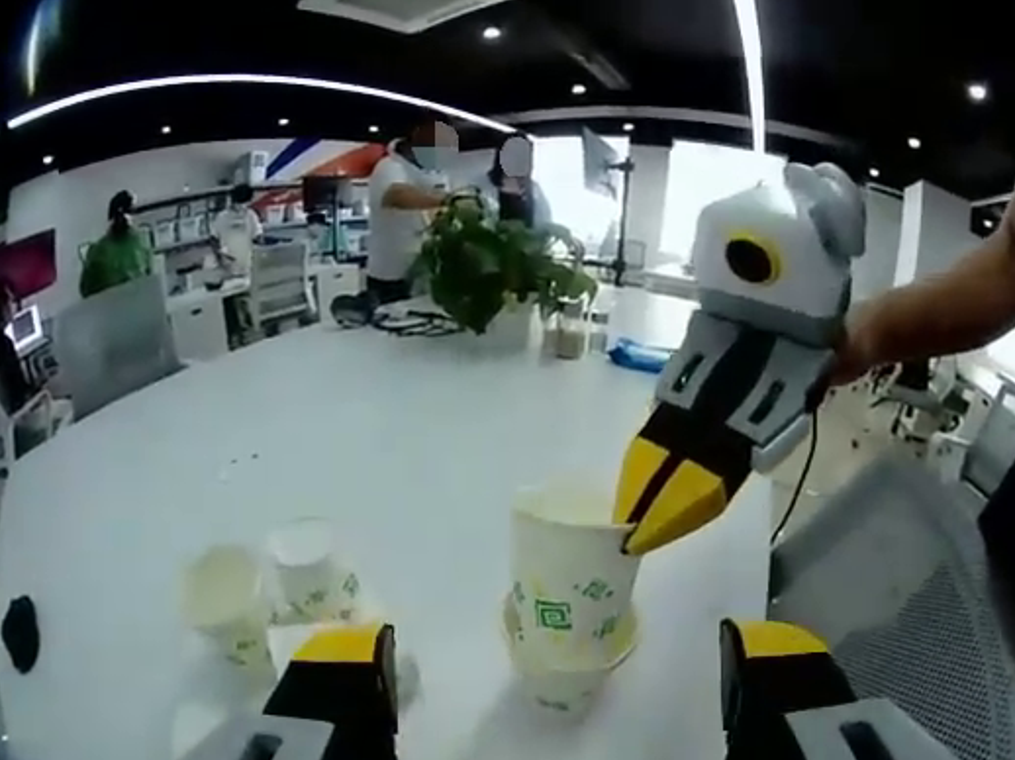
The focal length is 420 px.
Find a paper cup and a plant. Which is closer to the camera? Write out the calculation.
Paper cup: pixel (573, 569), depth ≈ 17.0 cm
Plant: pixel (477, 261), depth ≈ 71.7 cm
Depths: 17.0 < 71.7
Answer: paper cup
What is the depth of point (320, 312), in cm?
262.9
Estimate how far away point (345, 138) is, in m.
4.09
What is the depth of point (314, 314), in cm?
258.3
